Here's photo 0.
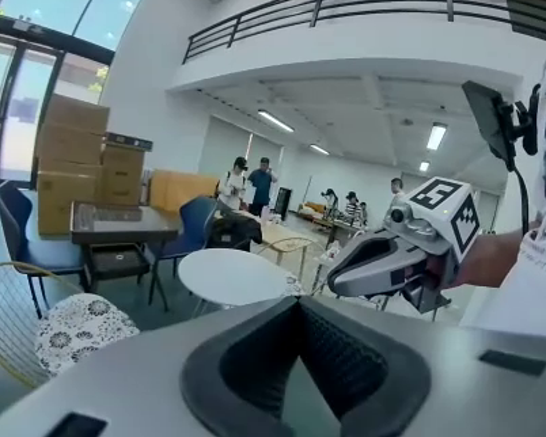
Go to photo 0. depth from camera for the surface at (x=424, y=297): Around 19.7 centimeters.
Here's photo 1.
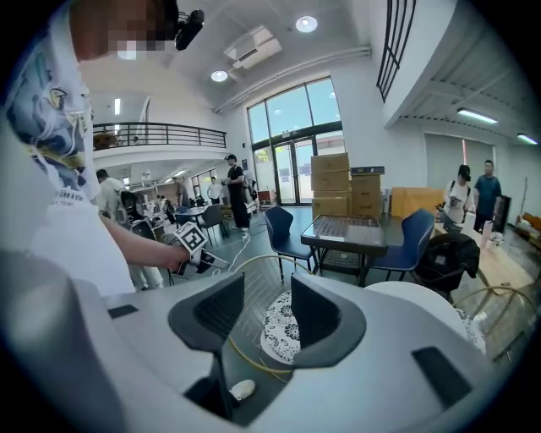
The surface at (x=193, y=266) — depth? Around 35.5 centimeters.
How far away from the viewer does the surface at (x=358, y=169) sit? Around 246.1 centimeters.
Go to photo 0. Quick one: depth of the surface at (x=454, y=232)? Around 16.6 centimeters.
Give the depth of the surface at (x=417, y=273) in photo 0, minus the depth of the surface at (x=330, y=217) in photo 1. -131.1 centimeters.
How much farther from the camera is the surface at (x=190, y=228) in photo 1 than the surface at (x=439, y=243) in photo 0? 18.5 centimeters.
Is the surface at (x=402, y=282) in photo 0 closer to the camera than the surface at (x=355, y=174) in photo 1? Yes.
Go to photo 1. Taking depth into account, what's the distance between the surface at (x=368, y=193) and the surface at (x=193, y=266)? Around 344.1 centimeters.
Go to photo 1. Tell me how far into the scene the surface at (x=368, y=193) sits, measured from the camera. Around 248.3 centimeters.
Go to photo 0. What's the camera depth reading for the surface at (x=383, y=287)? Around 18.6 centimeters.
